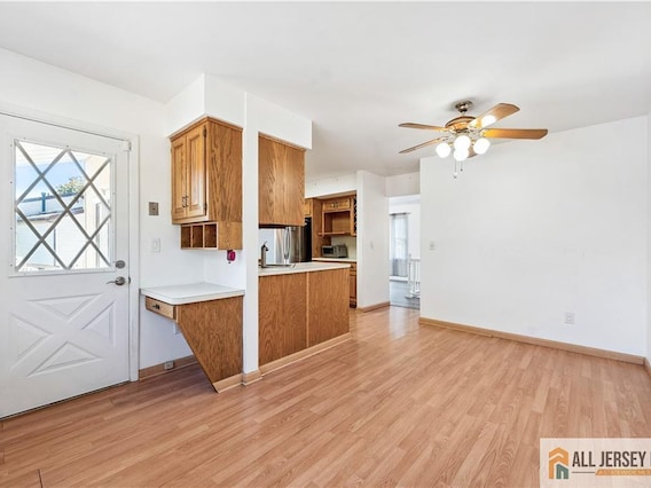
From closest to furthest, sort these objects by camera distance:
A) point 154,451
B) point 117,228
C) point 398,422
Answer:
point 154,451 < point 398,422 < point 117,228

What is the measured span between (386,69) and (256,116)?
122 centimetres

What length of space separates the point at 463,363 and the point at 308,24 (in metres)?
3.28

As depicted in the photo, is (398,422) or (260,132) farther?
(260,132)

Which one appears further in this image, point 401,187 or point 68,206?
point 401,187

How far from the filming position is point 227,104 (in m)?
2.63

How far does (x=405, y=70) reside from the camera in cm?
240

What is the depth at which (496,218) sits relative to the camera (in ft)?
13.8

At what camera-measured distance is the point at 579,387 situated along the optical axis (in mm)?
2707

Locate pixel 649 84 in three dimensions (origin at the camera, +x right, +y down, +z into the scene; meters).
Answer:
(2.68, -1.32, 2.61)

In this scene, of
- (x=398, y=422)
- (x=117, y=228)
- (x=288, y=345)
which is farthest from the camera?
(x=288, y=345)

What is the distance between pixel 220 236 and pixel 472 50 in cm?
234

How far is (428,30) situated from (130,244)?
2.85 meters

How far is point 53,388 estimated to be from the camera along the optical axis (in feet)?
7.57

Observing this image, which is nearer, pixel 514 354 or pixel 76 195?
pixel 76 195

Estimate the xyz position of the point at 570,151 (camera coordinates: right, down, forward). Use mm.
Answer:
(2852, -1076, 3661)

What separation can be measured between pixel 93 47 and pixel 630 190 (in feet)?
16.6

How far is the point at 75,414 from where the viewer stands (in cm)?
220

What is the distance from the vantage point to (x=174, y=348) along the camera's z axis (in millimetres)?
3014

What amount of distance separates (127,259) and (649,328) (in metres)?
5.01

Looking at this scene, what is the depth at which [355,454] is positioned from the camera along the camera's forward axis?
5.94ft

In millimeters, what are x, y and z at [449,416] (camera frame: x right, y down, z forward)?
(885, 1232, 2221)

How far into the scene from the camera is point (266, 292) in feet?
9.76
